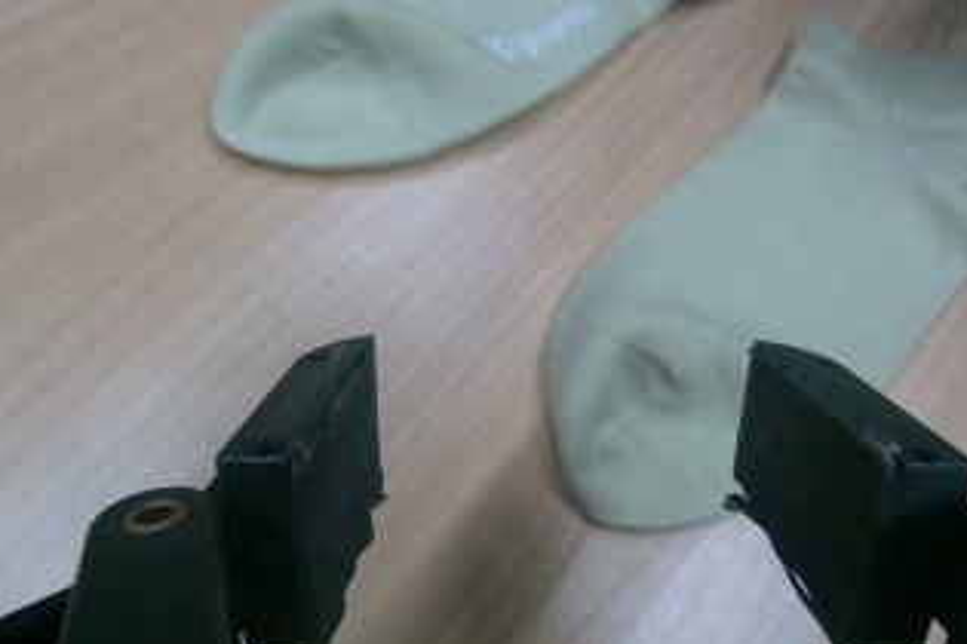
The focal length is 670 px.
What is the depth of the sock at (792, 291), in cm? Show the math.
Real size ~ 7.5 cm
Edges: (682, 181), (886, 385)
Apparent size = sqrt((886 - 682)**2 + (385 - 181)**2) = 288 px
Distance = focal length * real size / apparent size = 670 * 7.5 / 288 = 17.4 cm
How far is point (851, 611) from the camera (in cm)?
7.5
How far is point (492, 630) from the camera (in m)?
0.133
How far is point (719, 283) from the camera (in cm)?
17.2
